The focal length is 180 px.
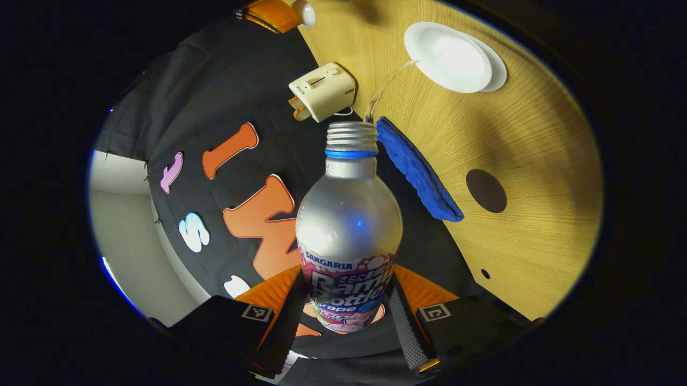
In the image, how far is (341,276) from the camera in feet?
0.274

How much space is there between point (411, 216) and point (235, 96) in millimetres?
893

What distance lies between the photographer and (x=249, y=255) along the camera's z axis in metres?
0.552

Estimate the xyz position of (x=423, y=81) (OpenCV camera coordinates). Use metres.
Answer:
(0.123, -0.200, 0.184)

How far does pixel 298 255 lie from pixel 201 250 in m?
0.572

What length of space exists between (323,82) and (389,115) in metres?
0.198

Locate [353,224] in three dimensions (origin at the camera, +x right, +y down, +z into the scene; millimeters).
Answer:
(5, 15, 78)

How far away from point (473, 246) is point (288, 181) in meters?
0.625

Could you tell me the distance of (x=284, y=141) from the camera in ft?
1.823

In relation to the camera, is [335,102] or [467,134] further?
[335,102]

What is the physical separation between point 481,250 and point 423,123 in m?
0.396

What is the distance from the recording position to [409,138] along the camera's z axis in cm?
37.8

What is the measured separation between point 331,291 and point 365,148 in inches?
3.77

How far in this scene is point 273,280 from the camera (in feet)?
0.345

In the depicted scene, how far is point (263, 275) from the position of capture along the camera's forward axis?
0.540m

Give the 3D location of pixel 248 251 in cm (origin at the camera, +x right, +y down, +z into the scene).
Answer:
(-36.0, 23.8, 55.3)

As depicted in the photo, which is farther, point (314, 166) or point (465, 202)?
point (314, 166)

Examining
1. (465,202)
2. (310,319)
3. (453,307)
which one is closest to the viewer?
(453,307)

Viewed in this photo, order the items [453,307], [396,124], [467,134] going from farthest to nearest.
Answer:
[396,124] > [467,134] > [453,307]

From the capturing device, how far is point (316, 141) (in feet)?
1.798

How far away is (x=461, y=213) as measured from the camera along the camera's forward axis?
0.330 m

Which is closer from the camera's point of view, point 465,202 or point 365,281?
point 365,281

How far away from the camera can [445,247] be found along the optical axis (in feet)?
1.593
